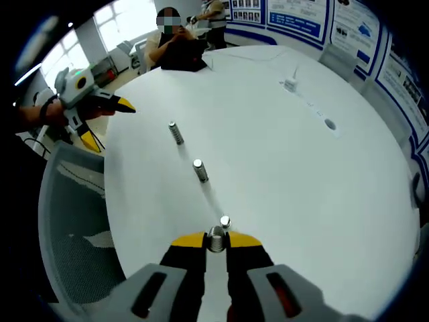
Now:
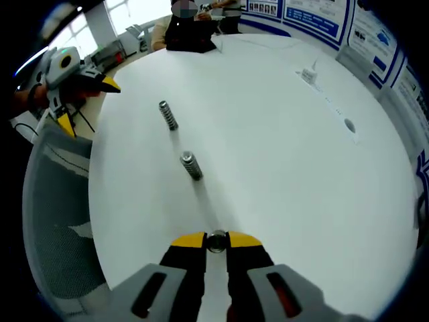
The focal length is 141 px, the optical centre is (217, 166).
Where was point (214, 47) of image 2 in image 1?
[205, 65]
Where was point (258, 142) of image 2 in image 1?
[249, 149]
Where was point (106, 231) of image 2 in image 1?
[127, 233]
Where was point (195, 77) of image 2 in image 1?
[192, 96]
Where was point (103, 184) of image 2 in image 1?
[121, 194]
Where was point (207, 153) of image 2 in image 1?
[210, 161]
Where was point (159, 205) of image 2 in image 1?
[175, 205]
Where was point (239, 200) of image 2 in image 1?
[238, 194]
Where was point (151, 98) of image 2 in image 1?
[155, 118]
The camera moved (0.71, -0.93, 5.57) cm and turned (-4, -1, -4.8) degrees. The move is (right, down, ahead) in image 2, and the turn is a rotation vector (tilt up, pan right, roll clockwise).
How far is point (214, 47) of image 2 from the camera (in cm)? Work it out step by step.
Match in image 1: (205, 65)
Lens distortion: too large to triangulate
Depth by eye ≈ 38.1 cm
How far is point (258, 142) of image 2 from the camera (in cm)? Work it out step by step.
Match in image 1: (249, 149)
Lens distortion: small
Corrected for the turn = (249, 149) rotated by (4, 1, 4.8) degrees = (254, 142)
Shift in x = 254 - 258 = -4 px, too small to triangulate
Depth by eye ≈ 20.8 cm
